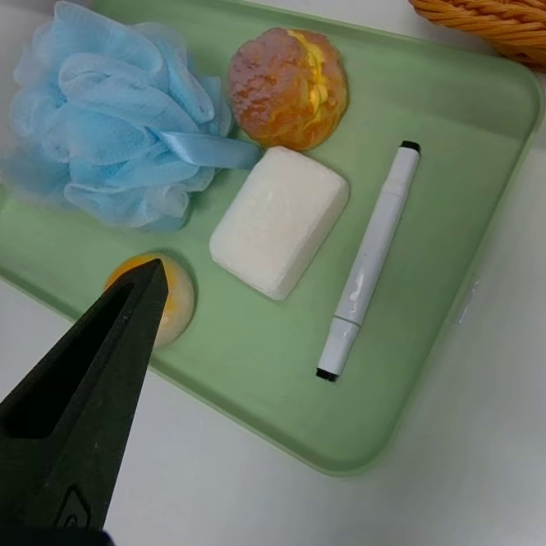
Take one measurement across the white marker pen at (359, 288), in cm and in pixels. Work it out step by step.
Physical size ~ 15.2 cm
Endpoints: (326, 379), (413, 142)
Size in pixels = sqrt((413 - 326)**2 + (379 - 142)**2) = 252 px
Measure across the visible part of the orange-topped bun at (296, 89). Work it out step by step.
Physical size ~ 7.5 cm
Endpoints: (230, 89), (347, 89)
Size in pixels = 347 - 230 = 117 px
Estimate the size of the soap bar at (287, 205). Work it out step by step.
Physical size ~ 8.5 cm
Endpoints: (241, 279), (315, 162)
Size in pixels = sqrt((315 - 241)**2 + (279 - 162)**2) = 138 px
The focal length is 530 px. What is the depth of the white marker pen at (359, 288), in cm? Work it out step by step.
Distance from the camera = focal length * physical size / size in pixels = 530 * 15.2 / 252 = 32.0 cm
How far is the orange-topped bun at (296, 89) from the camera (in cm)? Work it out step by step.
Distance from the camera = focal length * physical size / size in pixels = 530 * 7.5 / 117 = 34.0 cm
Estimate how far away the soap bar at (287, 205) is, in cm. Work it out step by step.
Distance from the camera = focal length * physical size / size in pixels = 530 * 8.5 / 138 = 32.6 cm
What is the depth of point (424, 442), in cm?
29.8
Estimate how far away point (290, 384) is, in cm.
33.0
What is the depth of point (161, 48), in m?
0.31
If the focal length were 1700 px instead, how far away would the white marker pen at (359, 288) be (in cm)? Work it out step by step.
Distance from the camera = focal length * physical size / size in pixels = 1700 * 15.2 / 252 = 102.5 cm
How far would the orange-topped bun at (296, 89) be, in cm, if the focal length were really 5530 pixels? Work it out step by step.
Distance from the camera = focal length * physical size / size in pixels = 5530 * 7.5 / 117 = 354.5 cm
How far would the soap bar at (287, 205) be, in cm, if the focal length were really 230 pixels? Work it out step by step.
Distance from the camera = focal length * physical size / size in pixels = 230 * 8.5 / 138 = 14.2 cm
